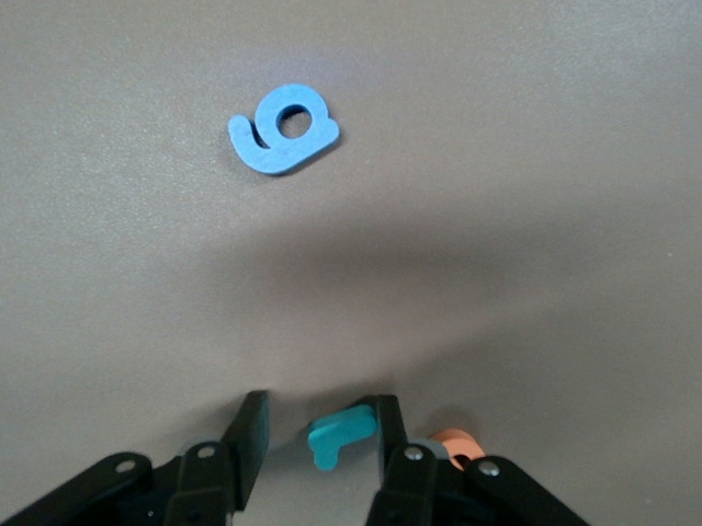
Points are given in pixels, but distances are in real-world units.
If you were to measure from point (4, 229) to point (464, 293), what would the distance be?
0.162 metres

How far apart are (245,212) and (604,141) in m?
0.134

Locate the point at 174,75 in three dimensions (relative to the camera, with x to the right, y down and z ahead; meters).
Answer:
(-0.060, -0.064, 0.141)

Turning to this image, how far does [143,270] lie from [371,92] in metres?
0.101

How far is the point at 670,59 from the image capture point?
0.508 ft

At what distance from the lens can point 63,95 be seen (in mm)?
139

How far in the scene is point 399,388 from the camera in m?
0.160

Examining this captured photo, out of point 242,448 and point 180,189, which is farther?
point 180,189

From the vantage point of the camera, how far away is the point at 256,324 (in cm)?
15.3

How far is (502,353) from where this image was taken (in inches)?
6.39

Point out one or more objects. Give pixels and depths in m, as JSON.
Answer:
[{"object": "orange letter", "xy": [457, 443], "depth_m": 0.157}]

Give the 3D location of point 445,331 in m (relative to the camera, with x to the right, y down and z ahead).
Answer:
(0.035, 0.025, 0.159)

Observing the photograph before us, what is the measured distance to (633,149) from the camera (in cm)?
15.8

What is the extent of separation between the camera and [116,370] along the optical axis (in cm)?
15.1

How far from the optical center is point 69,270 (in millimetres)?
146

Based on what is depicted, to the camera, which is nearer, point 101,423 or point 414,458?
point 414,458

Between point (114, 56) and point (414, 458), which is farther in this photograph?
point (114, 56)

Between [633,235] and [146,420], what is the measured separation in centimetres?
19.5
